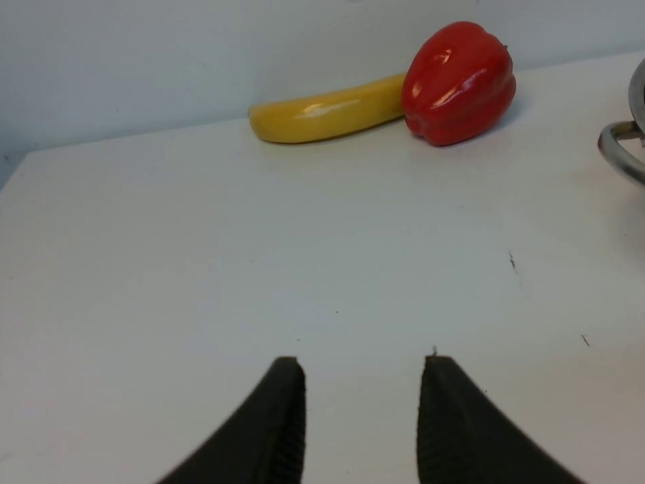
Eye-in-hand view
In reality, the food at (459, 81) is 7.9 centimetres wide.
